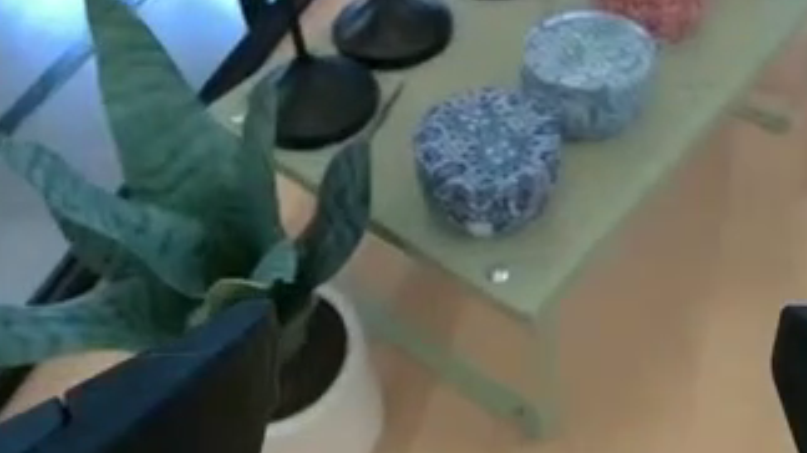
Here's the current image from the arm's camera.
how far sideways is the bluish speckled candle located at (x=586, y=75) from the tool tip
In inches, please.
Estimate: 2.0 in to the right.
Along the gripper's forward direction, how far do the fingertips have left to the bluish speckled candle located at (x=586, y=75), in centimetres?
26.2 cm in the pointing direction.
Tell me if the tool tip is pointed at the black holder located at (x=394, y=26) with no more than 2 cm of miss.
no
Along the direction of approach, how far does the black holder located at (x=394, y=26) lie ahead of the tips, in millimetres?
About 350 mm along the axis.
